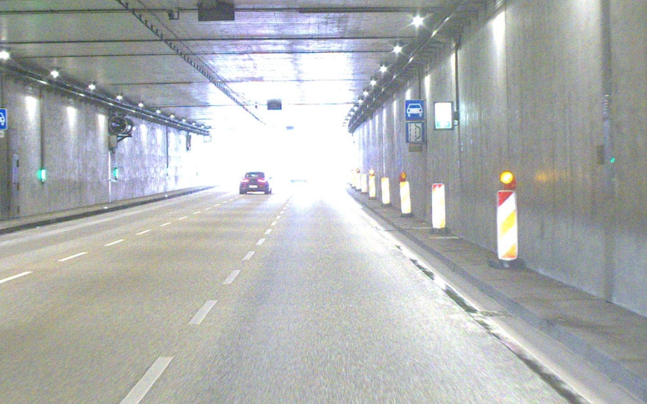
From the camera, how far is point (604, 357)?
12714mm

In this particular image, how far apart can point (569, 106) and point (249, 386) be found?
10.3 meters

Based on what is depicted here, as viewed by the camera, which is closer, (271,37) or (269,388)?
(269,388)

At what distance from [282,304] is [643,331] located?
5.65 metres

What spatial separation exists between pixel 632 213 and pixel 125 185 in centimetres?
5622

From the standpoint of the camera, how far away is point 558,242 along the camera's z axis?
21.6 metres

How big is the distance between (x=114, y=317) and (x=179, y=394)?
611 centimetres

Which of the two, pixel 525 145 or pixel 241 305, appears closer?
pixel 241 305

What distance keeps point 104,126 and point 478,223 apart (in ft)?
112

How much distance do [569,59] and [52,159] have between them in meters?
34.1

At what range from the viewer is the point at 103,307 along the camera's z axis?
1775cm

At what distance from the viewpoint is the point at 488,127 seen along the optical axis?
101 ft

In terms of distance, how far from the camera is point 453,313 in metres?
17.0

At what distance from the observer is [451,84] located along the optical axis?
39255 mm

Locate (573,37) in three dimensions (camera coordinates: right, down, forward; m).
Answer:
(3.20, -2.09, 19.81)

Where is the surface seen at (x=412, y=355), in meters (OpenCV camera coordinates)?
(0.76, 1.31, 13.30)

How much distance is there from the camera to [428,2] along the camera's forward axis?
110 feet

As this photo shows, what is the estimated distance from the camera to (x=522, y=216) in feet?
76.7

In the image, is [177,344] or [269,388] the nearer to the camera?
[269,388]

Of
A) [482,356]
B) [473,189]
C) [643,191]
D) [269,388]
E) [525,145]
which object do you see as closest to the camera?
[269,388]

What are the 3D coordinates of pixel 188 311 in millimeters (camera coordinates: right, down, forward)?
(-1516, 1219, 17364)

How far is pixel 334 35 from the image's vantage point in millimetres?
41806

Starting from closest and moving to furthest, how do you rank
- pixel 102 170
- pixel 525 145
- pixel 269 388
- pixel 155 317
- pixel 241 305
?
pixel 269 388 < pixel 155 317 < pixel 241 305 < pixel 525 145 < pixel 102 170
